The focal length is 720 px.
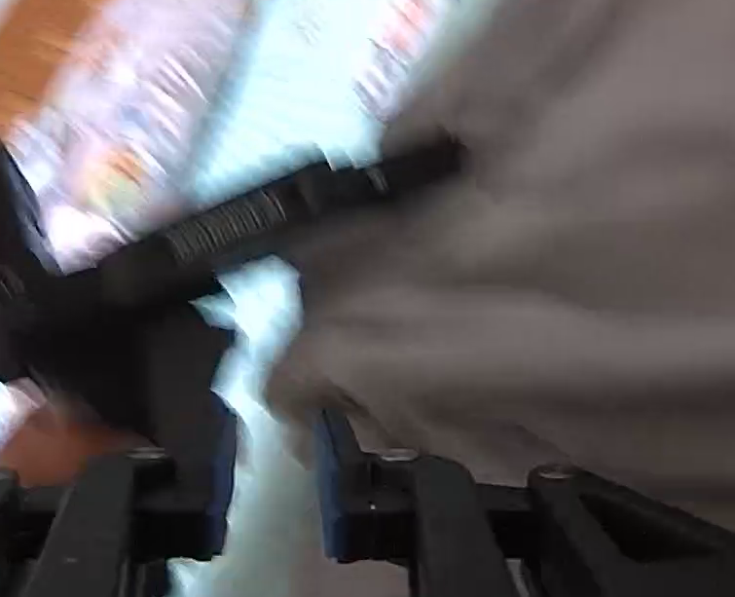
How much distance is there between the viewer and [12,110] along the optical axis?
139.5 cm

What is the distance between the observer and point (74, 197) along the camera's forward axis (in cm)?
95.8

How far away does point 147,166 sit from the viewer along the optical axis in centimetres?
94.4

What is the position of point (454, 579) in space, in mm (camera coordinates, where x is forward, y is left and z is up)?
(69, -9, -28)

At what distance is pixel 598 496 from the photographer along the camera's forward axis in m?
0.09

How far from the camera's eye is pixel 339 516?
9.2 centimetres

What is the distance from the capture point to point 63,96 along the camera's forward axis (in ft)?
3.75

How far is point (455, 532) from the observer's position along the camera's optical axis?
78 mm

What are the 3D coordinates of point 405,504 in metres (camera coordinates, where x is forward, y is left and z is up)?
(0.091, -0.005, -0.026)

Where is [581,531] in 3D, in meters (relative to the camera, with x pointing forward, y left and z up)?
(0.077, -0.025, -0.026)

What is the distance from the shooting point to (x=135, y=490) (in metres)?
0.09

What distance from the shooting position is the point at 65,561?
0.07m
